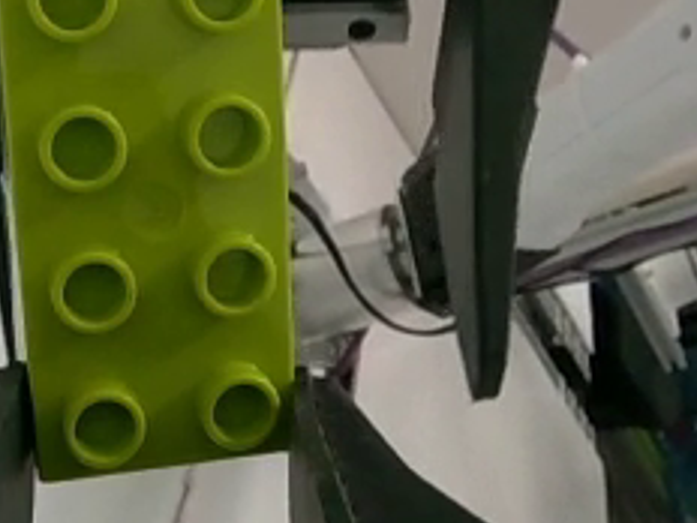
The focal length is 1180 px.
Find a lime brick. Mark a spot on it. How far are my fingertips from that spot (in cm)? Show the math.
Where the fingertips would meet: at (162, 401), depth ≈ 14.9 cm
Lime brick: at (139, 28), depth ≈ 12.8 cm
Ahead = object depth − fingertip depth = 12.8 − 14.9 = -2.1 cm
Right of the fingertips ≈ -0.1 cm
Down from the fingertips ≈ -4.3 cm
Total distance = √(ahead² + right² + down²) = √((-2.1)² + (-0.1)² + (-4.3)²) = 4.8 cm
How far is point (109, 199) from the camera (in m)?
0.130
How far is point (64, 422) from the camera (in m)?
0.134
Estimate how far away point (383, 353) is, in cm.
83.3
